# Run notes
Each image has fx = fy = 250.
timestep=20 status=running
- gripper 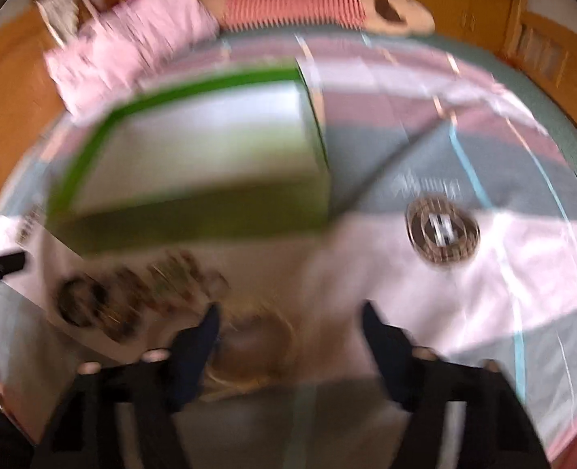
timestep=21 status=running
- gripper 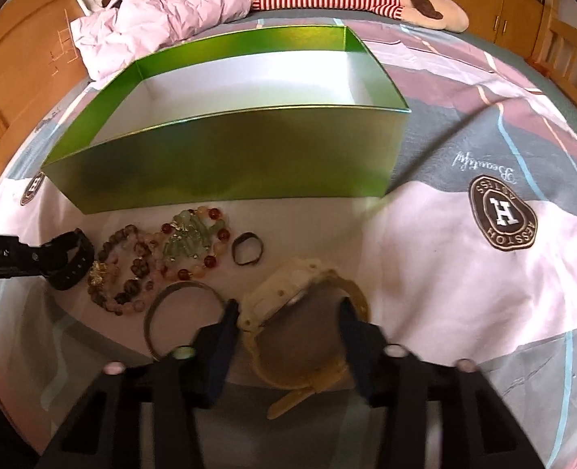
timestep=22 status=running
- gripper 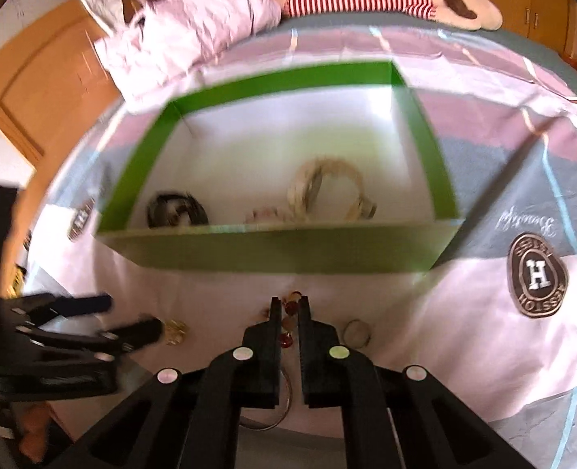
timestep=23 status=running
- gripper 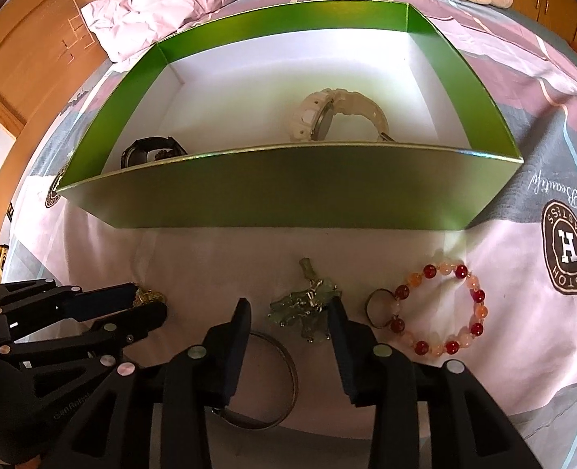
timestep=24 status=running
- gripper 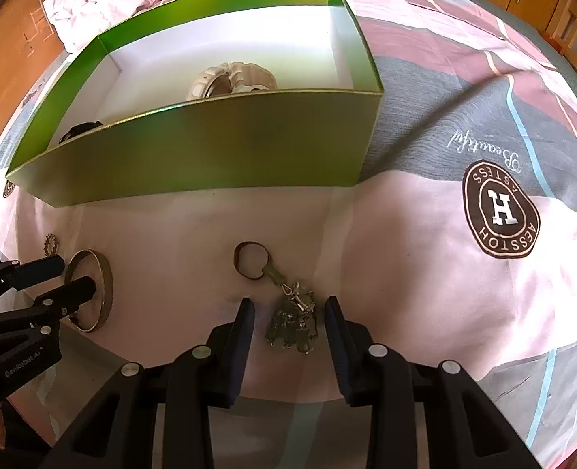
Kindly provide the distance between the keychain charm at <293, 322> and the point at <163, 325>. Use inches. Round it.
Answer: 3 inches.
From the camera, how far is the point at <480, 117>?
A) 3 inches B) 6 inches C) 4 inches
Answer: B) 6 inches
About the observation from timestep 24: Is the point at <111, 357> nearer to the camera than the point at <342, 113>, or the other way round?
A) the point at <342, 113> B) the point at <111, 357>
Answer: A) the point at <342, 113>
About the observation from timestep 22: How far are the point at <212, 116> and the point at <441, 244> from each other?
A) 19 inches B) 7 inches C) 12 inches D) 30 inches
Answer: C) 12 inches
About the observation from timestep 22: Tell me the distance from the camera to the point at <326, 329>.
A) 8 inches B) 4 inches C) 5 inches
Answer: B) 4 inches
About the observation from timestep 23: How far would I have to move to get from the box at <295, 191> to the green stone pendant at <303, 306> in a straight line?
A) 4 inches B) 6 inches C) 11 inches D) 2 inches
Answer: D) 2 inches
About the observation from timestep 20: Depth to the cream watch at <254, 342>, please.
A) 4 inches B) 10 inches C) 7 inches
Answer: C) 7 inches
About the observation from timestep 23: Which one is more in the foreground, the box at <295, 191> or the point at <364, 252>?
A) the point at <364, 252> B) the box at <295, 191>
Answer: B) the box at <295, 191>
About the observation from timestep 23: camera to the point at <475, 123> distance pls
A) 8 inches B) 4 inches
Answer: B) 4 inches
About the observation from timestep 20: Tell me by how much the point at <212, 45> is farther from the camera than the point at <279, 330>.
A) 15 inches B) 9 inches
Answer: A) 15 inches
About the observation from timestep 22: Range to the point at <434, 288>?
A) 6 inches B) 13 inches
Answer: A) 6 inches
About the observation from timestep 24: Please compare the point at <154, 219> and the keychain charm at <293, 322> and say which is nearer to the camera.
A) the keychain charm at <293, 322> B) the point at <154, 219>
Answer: A) the keychain charm at <293, 322>
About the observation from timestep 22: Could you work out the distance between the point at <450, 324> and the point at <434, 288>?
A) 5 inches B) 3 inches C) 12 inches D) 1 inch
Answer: D) 1 inch
